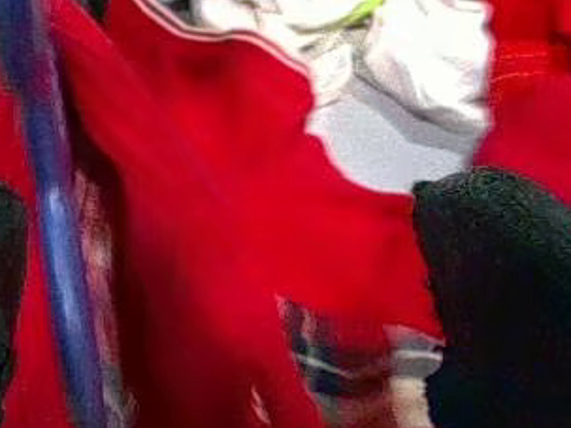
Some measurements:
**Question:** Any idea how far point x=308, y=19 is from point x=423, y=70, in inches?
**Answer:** Roughly 2.5 inches.

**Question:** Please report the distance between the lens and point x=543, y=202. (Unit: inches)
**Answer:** Roughly 3.5 inches.

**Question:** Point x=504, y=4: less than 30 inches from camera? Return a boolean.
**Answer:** True

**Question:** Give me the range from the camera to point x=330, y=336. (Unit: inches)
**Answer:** Roughly 11.1 inches.

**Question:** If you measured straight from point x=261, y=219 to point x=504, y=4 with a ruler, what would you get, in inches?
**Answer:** Roughly 7.7 inches.

